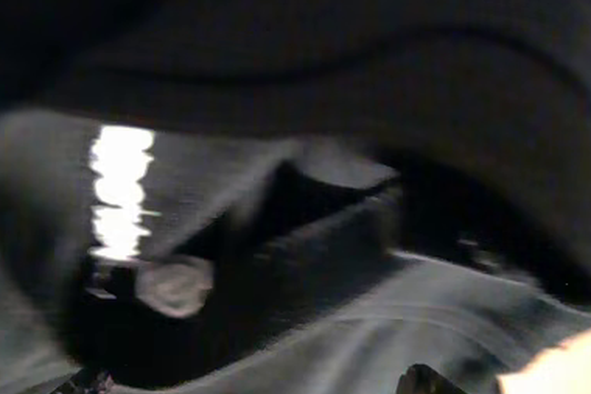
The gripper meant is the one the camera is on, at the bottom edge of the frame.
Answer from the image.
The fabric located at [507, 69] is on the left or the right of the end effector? Right for the fabric located at [507, 69].
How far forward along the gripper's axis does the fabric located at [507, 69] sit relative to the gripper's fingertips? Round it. Around 3 cm forward.
